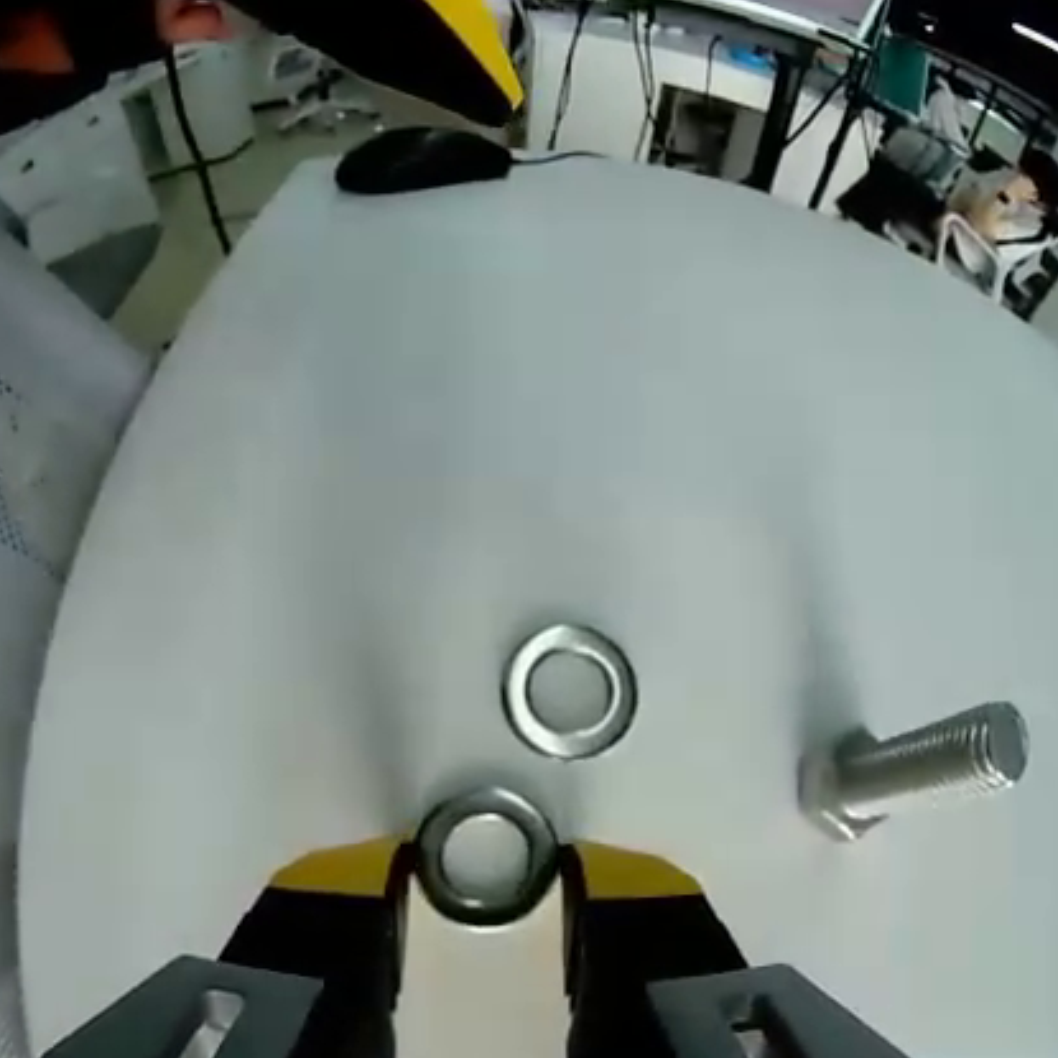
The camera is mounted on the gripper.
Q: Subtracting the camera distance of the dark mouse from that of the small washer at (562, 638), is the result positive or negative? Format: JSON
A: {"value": "negative"}
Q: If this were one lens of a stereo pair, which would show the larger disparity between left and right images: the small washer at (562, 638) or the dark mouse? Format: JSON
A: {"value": "the small washer"}
